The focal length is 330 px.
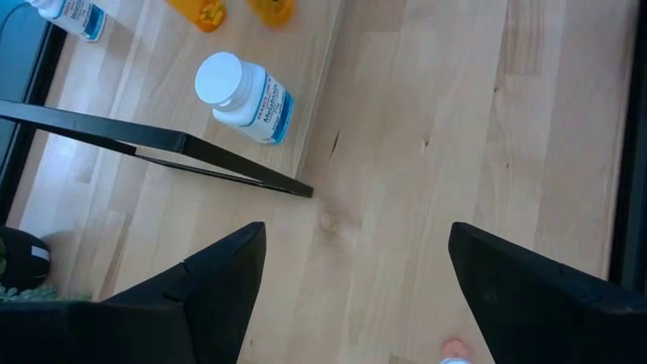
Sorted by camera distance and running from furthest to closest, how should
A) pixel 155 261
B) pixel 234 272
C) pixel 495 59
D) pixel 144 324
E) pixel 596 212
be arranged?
pixel 155 261 > pixel 495 59 > pixel 596 212 > pixel 234 272 > pixel 144 324

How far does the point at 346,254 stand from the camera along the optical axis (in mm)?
309

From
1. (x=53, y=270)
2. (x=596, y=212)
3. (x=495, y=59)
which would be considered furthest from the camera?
(x=53, y=270)

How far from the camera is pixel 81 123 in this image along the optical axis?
0.189 metres

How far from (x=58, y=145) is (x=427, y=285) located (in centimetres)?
53.5

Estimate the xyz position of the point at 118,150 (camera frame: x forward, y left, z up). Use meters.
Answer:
(0.341, 0.218, 0.037)

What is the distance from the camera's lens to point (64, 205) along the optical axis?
446 mm

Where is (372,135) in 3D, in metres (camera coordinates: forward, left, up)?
(0.321, -0.045, 0.048)

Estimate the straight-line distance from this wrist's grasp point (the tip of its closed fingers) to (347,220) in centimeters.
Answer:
20.5

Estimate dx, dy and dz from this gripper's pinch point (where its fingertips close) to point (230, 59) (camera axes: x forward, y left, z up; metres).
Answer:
(0.120, 0.077, 0.108)

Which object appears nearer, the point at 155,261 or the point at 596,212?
the point at 596,212

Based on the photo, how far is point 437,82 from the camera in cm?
31.0

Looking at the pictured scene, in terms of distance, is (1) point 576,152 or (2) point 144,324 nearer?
(2) point 144,324

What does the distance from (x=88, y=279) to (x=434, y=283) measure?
41.4 cm

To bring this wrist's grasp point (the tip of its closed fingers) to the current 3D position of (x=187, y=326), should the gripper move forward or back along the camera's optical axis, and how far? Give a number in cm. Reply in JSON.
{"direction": "back", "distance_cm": 4.8}

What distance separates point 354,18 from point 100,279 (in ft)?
1.417

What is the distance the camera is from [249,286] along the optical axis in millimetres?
93

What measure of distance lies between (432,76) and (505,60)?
65 mm

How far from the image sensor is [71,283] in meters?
0.417

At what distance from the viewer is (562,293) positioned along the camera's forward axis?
6.1 cm

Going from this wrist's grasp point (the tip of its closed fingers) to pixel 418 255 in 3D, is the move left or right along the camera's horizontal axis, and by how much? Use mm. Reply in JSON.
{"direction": "right", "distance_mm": 71}

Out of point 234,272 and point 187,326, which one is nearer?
point 187,326

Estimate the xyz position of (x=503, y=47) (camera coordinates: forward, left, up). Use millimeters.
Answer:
(296, -162, 126)

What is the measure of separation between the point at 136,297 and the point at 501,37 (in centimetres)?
34.5

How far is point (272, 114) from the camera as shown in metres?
0.269

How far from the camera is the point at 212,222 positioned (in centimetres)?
36.2

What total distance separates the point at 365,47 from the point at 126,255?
0.369 metres
